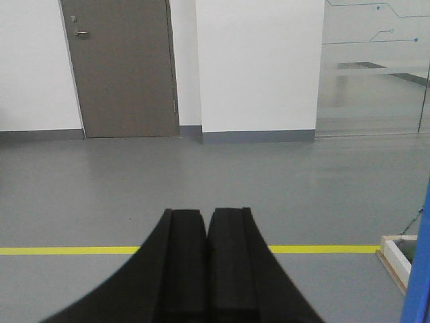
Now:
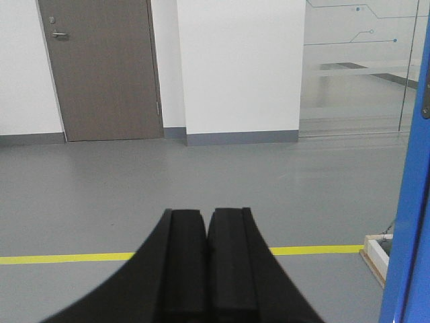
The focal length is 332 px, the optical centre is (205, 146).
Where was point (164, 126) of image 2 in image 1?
[181, 124]
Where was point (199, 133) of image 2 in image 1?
[215, 131]
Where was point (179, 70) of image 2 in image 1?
[195, 69]
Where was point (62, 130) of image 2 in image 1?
[81, 127]
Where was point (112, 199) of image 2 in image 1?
[129, 194]
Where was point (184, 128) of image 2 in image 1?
[200, 126]
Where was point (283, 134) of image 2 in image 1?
[300, 134]
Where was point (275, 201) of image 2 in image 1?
[290, 200]
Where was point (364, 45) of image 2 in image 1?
[384, 44]
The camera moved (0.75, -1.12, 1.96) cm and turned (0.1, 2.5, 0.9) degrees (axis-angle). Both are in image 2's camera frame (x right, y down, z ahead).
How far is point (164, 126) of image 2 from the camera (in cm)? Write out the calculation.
In image 1: (181, 124)
Lens distortion: small
Without the rotation = (181, 124) rotated by (-0.1, -2.5, -0.9) degrees = (166, 125)
Shift in x = 166 − 164 = 2 px, too small to triangulate
Depth ≈ 308.7 cm
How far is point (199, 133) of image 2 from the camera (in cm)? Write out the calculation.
In image 1: (215, 131)
Lens distortion: small
Without the rotation = (215, 131) rotated by (-0.1, -2.5, -0.9) degrees = (200, 132)
Shift in x = 200 − 199 = 1 px, too small to triangulate
Depth ≈ 285.7 cm
